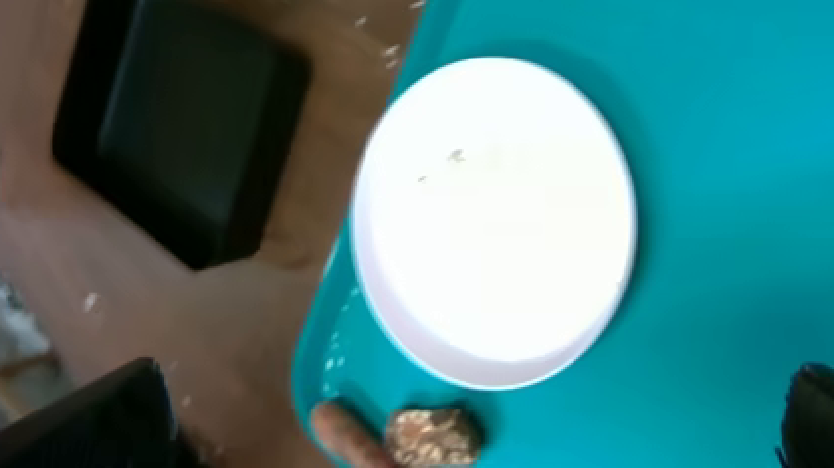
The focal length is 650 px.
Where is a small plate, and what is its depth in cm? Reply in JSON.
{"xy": [492, 189], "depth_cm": 37.9}
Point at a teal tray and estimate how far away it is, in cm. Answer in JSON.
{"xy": [809, 30], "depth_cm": 30.2}
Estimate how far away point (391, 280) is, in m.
0.41
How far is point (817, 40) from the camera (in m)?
0.30
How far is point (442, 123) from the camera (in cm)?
40.1
